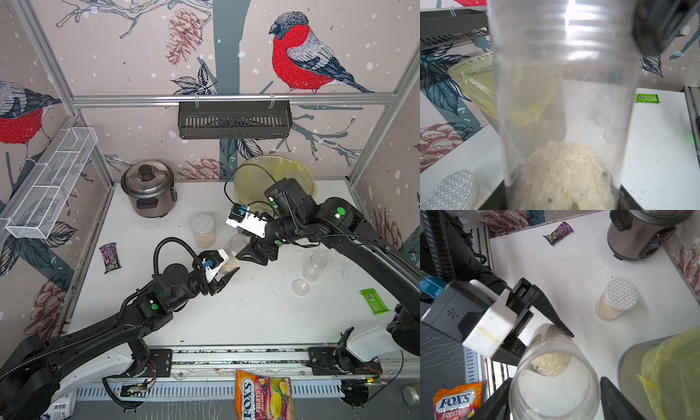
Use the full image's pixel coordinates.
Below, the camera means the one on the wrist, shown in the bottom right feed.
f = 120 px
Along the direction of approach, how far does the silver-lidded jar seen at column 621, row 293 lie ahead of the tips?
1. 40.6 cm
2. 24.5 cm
2. 24.5 cm
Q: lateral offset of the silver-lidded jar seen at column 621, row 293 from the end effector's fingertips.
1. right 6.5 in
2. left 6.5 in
1. right 6.5 in
